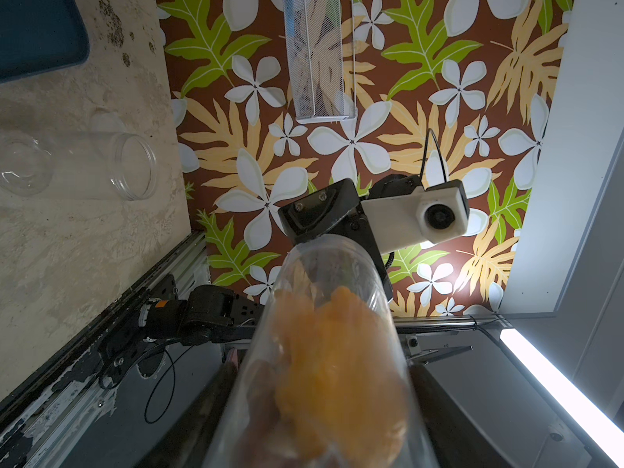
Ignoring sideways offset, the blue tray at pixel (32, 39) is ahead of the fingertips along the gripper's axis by 26.8 centimeters.
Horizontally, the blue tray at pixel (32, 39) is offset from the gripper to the left.
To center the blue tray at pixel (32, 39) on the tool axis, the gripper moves 30.5 centimeters left and 13.2 centimeters up.
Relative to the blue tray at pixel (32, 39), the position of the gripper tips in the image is lower.
